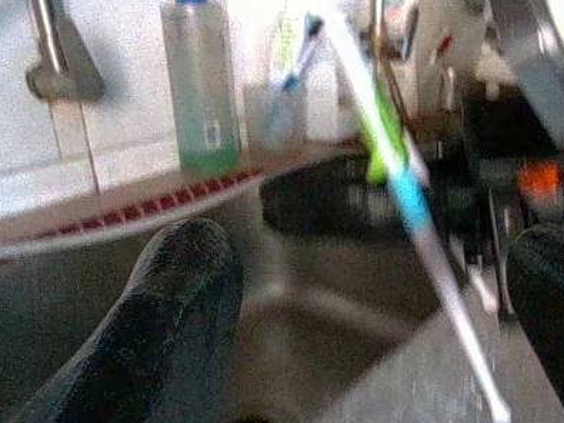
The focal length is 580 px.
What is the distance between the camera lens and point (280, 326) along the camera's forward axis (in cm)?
61.6

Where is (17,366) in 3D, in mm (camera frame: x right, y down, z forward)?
(-203, 120, 468)

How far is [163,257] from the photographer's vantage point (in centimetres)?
8.9

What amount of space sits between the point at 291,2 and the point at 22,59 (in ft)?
0.982

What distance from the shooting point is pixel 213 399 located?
3.37 inches

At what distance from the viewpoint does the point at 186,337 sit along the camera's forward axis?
7.1 centimetres

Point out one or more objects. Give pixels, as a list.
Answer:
- toothbrush [387,155]

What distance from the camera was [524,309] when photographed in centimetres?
9.4

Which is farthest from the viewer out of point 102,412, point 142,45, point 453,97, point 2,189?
point 453,97

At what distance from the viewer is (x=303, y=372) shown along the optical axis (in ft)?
1.811

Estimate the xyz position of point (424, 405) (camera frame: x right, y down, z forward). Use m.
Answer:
(0.055, 0.074, 0.215)

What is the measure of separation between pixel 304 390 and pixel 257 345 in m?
0.081

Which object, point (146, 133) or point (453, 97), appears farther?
point (453, 97)

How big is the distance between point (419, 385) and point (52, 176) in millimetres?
435

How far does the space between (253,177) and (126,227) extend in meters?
0.154

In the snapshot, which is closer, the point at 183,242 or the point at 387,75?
the point at 183,242

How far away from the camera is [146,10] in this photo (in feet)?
1.958

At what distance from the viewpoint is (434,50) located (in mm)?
885
